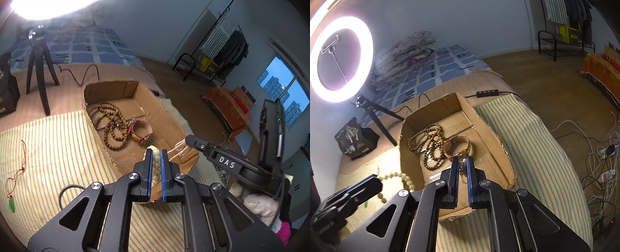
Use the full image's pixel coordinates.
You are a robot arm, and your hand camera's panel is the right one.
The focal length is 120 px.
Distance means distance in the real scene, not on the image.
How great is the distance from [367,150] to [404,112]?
0.233m

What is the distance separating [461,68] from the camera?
1.918 ft

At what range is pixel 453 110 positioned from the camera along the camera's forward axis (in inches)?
13.17

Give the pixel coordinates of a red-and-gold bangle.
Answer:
(459,143)

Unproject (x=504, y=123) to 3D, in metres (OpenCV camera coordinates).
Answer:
(0.098, -0.013, 0.269)

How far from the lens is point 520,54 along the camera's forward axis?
4.127 ft

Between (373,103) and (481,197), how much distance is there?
405mm

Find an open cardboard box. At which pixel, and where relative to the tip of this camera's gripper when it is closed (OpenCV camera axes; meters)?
(490, 133), offset (0.047, -0.028, 0.071)

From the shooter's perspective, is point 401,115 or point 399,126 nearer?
point 399,126

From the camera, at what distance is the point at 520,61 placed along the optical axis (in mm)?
1121

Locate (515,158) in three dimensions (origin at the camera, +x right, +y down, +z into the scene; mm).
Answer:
(103, 59, 211)

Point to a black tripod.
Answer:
(376, 114)

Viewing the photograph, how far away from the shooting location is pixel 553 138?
0.212 meters

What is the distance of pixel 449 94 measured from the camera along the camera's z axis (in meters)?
0.301

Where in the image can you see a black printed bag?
[355,139]

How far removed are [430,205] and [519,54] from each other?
1.783 metres

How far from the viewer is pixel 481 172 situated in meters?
0.095

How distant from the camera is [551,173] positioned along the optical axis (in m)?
0.169

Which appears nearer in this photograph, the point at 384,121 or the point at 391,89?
the point at 384,121

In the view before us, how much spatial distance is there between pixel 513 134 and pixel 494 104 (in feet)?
0.357

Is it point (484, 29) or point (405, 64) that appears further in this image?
point (484, 29)
